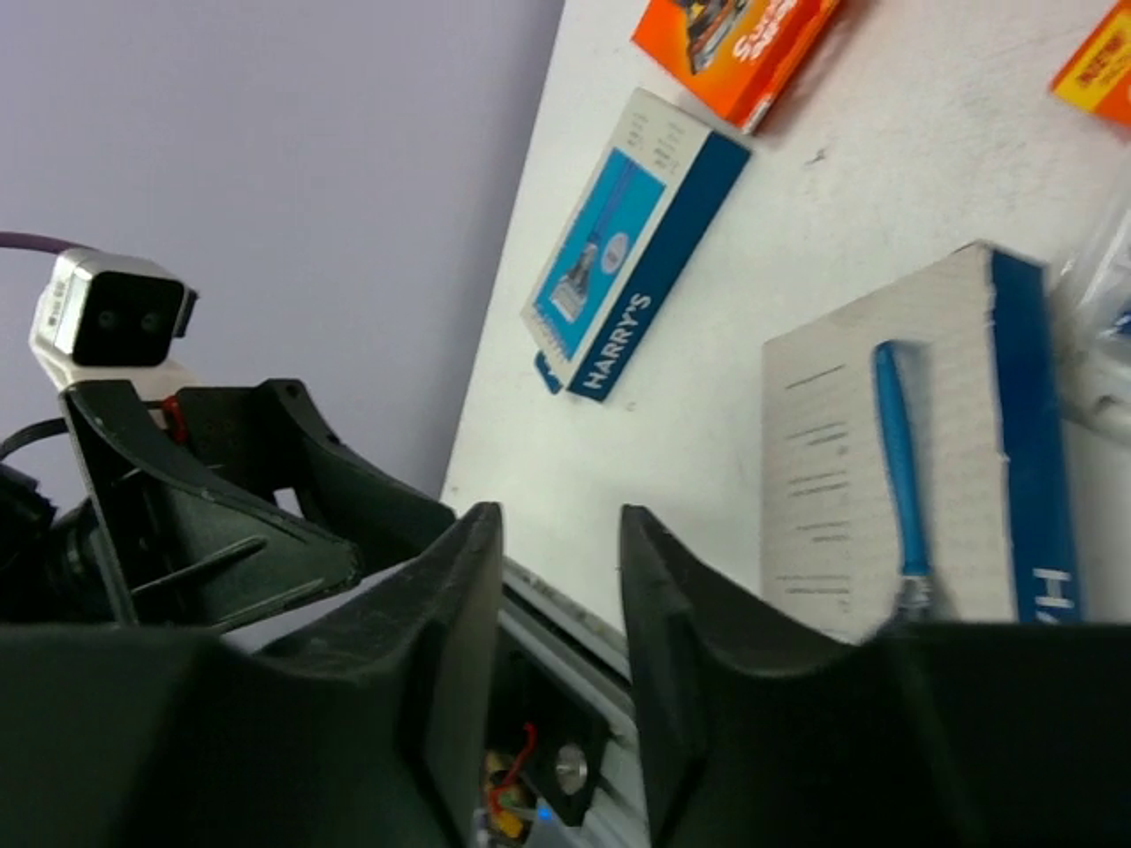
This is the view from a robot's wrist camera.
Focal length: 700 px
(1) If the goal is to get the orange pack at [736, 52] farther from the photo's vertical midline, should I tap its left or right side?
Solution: left
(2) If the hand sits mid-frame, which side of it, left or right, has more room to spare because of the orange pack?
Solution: left
